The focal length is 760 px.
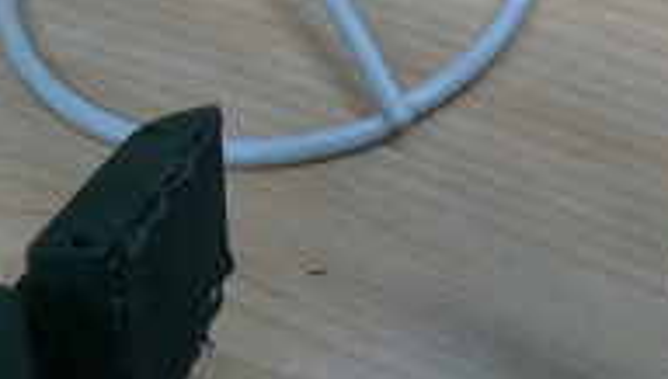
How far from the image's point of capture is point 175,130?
92mm

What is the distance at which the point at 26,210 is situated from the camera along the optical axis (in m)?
0.157

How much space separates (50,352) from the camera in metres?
0.070

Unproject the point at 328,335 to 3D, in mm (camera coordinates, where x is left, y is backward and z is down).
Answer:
(1, -139, 26)

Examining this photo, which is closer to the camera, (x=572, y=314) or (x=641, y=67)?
(x=572, y=314)

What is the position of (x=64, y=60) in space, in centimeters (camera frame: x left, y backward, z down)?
(6.2, -17.7, -3.0)

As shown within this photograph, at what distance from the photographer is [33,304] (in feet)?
0.226

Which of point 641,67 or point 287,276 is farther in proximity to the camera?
point 641,67

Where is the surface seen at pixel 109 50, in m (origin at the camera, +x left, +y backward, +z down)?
(0.052, -0.179, -0.033)

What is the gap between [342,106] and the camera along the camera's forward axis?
0.166 metres

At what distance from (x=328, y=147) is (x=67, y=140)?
56 millimetres

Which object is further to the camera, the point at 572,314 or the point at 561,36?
the point at 561,36

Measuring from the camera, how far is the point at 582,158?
15.5 cm

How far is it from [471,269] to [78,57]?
102 mm

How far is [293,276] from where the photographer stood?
0.145 m

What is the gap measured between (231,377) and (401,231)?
0.135 ft

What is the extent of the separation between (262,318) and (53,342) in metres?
0.074

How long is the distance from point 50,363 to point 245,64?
0.113 m

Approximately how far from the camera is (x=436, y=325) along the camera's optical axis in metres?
0.139

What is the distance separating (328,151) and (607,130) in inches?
2.36

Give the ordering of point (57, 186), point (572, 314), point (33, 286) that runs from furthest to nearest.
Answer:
1. point (57, 186)
2. point (572, 314)
3. point (33, 286)

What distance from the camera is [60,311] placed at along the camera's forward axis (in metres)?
0.069

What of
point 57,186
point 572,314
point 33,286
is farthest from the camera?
point 57,186
